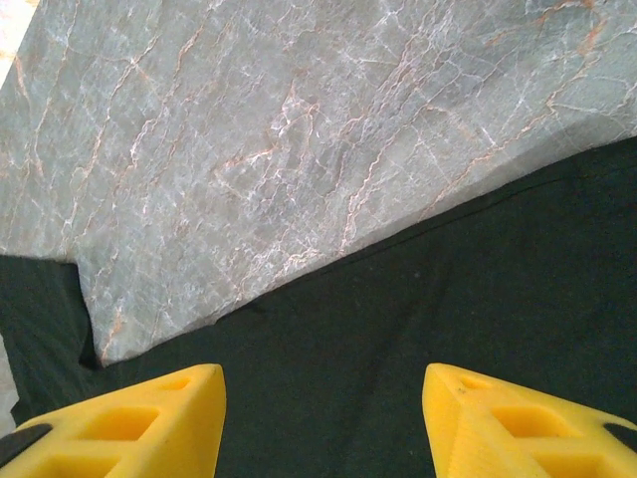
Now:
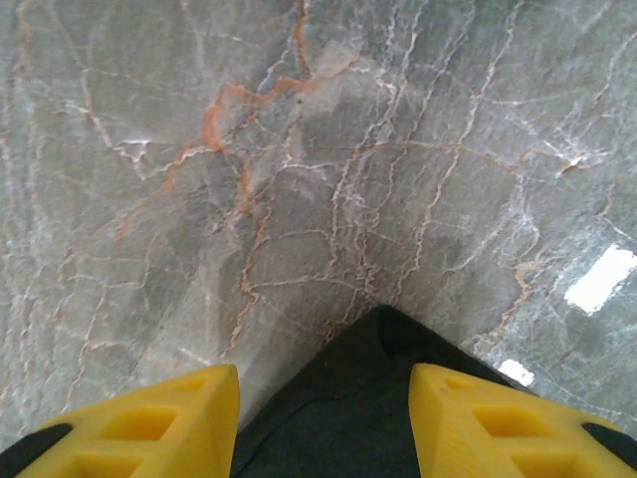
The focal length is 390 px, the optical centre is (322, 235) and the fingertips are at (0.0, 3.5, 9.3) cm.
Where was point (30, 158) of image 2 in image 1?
out of view
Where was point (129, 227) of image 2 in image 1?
[498, 41]
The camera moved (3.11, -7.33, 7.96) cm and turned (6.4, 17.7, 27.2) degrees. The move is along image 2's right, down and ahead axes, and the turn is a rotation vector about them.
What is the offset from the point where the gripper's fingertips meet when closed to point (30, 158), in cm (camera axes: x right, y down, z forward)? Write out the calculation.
Match in image 1: out of view, so can't triangulate
Depth ~ 9.8 cm
Right of the camera = (x - centre x) * depth / focal length = (30 - 322) * 9.8 / 390 = -7.3 cm
Down from the camera = (y - centre y) * depth / focal length = (158 - 235) * 9.8 / 390 = -1.9 cm
From the fingertips = (right, down, depth) - fingertips = (-7.3, -1.9, 9.8) - (0.0, 3.5, 9.3) = (-7.3, -5.4, 0.5) cm
Is that point where the fingertips would close? no
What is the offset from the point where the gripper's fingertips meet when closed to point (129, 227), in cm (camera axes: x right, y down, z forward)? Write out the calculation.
Match in image 1: (498, 41)
Lens distortion: small
With the camera's turn undone = (498, 41) rotated by (-6.4, -17.7, -27.2) degrees = (281, 74)
Parallax in y = 74 - 227 = -153 px
Pixels from centre = 74 - 235 = -161 px
Depth = (focal length * move down - pixels from centre * move ahead) / parallax = (390 * (-7.33) - (-161) * 7.96) / (-153) = (-2858.7 - (-1281.56)) / (-153) = -1577.14 / (-153) = 10.3 cm
Right of the camera = (x - centre x) * depth / focal length = (129 - 322) * 10.3 / 390 = -5.1 cm
Down from the camera = (y - centre y) * depth / focal length = (227 - 235) * 10.3 / 390 = -0.2 cm
From the fingertips = (right, down, depth) - fingertips = (-5.1, -0.2, 10.3) - (0.0, 3.5, 9.3) = (-5.1, -3.7, 1.0) cm
Is that point where the fingertips would close? no
